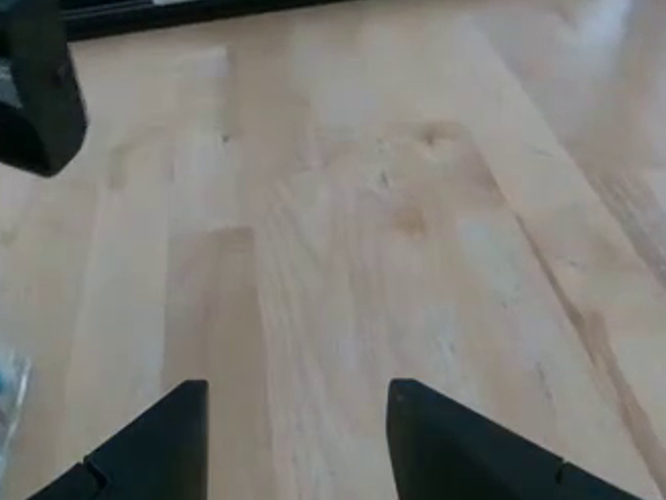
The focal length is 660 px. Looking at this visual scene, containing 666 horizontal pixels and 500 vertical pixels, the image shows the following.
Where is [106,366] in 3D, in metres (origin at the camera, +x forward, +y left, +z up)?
(0.294, 0.106, -0.054)

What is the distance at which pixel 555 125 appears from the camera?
422mm

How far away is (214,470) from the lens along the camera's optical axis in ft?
0.83

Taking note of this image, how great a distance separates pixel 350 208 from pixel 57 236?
16.8 cm

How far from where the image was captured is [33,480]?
25.1cm

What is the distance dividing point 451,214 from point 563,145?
0.09 metres

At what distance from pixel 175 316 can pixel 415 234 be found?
13.1cm

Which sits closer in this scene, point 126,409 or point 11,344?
point 126,409

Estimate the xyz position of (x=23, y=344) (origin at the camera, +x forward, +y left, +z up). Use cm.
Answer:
(30.4, 15.3, -4.6)

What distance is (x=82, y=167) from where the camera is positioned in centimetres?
41.3

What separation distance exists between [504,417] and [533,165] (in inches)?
6.77

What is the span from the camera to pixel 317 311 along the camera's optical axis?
1.037 ft

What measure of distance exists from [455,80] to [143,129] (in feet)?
0.71

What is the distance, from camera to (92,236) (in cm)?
36.3

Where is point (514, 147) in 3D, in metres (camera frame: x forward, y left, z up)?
(0.407, -0.104, 0.059)

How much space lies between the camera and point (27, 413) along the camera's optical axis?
27.5 centimetres

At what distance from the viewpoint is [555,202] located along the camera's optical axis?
36.9 centimetres

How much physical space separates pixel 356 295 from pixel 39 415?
15.7 cm

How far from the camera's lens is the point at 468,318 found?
31.1cm

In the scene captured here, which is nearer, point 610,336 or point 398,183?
point 610,336

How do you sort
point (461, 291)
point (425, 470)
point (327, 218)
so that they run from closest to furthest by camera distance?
point (425, 470) < point (461, 291) < point (327, 218)

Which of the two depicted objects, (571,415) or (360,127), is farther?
(360,127)

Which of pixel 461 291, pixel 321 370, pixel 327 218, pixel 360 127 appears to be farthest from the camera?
pixel 360 127
